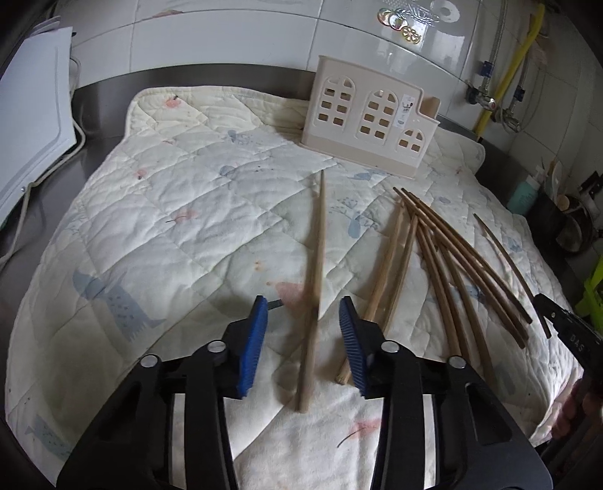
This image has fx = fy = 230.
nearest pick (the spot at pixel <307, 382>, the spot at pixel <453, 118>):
The spot at pixel <307, 382>.
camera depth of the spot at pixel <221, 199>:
19.9 cm.
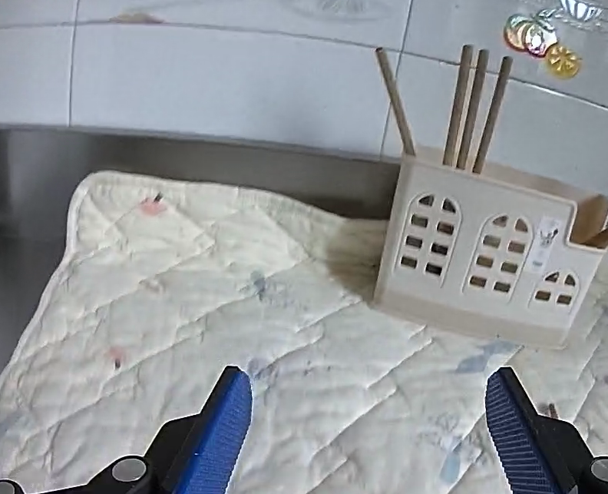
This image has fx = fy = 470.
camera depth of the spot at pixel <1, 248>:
44.9 cm.
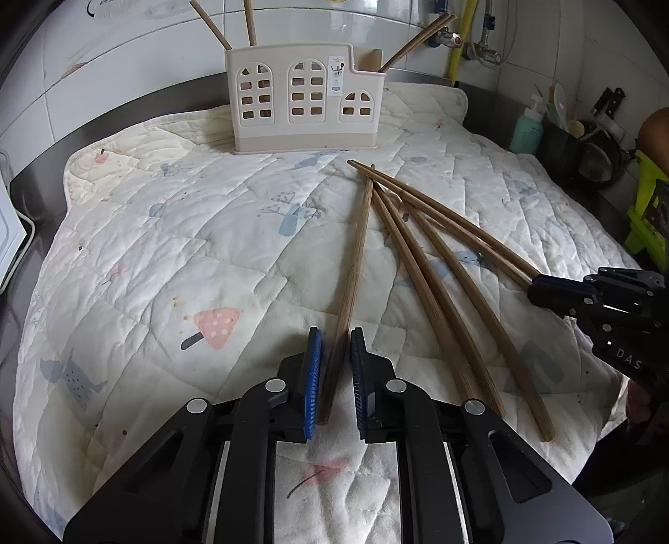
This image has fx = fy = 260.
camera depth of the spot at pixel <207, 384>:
10.5 cm.
